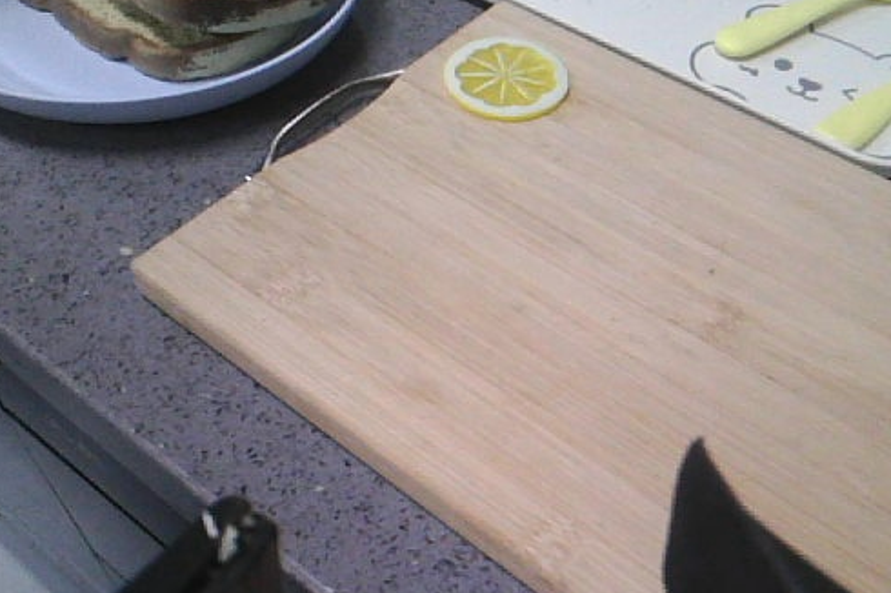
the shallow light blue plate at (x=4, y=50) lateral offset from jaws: left by 8.6 inches
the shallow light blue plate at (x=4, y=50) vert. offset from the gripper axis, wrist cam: up by 1.4 inches
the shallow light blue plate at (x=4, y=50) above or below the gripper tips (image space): above
